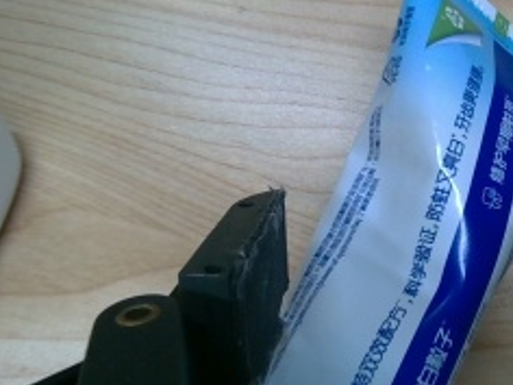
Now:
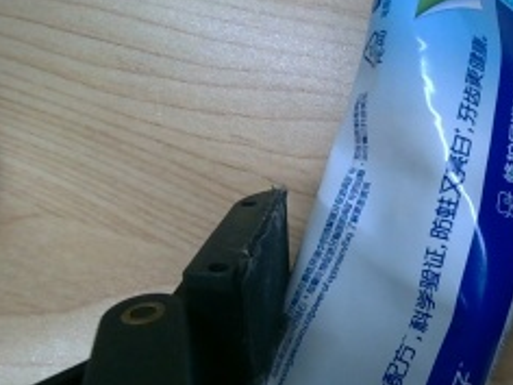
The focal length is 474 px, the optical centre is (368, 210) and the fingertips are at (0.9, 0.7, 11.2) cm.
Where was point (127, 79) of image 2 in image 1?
[147, 96]
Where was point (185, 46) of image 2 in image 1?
[197, 69]
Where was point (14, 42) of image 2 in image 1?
[54, 67]
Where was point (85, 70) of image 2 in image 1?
[112, 89]
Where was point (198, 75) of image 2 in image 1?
[208, 92]
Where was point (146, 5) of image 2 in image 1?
[166, 36]
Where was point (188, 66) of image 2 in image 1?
[199, 85]
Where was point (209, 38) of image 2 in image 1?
[218, 62]
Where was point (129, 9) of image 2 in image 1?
[150, 40]
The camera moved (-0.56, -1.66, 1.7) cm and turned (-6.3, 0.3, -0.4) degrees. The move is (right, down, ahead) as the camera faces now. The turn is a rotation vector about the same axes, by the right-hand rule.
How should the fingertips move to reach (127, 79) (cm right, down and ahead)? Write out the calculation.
Match in image 1: (147, 96)
Lens distortion: small
Without the rotation = (147, 96) rotated by (6.3, -0.3, 0.4) degrees = (137, 37)
Disparity in y = 37 - 79 = -42 px
Pixels from centre = 37 - 210 = -173 px
Depth = (focal length * move down - pixels from centre * move ahead) / disparity = (474 * (-1.66) - (-173) * 1.7) / (-42) = (-786.84 - (-294.1)) / (-42) = -492.74 / (-42) = 11.7 cm
Right of the camera = (x - centre x) * depth / focal length = (127 - 368) * 11.7 / 474 = -5.9 cm
Down from the camera = (y - centre y) * depth / focal length = (79 - 210) * 11.7 / 474 = -3.2 cm
From the fingertips = (right, down, depth) - fingertips = (-5.9, -3.2, 11.7) - (0.9, 0.7, 11.2) = (-6.8, -3.9, 0.5) cm
If I closed now, would that point be between the fingertips? no
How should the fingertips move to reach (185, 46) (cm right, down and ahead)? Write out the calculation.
Match in image 1: (197, 69)
Lens distortion: small
Without the rotation = (197, 69) rotated by (6.3, -0.3, 0.4) degrees = (188, 8)
Disparity in y = 8 - 46 = -38 px
Pixels from centre = 8 - 210 = -202 px
Depth = (focal length * move down - pixels from centre * move ahead) / disparity = (474 * (-1.66) - (-202) * 1.7) / (-38) = (-786.84 - (-343.4)) / (-38) = -443.44 / (-38) = 11.7 cm
Right of the camera = (x - centre x) * depth / focal length = (185 - 368) * 11.7 / 474 = -4.5 cm
Down from the camera = (y - centre y) * depth / focal length = (46 - 210) * 11.7 / 474 = -4.0 cm
From the fingertips = (right, down, depth) - fingertips = (-4.5, -4.0, 11.7) - (0.9, 0.7, 11.2) = (-5.4, -4.7, 0.5) cm
If I closed now, would that point be between the fingertips? no
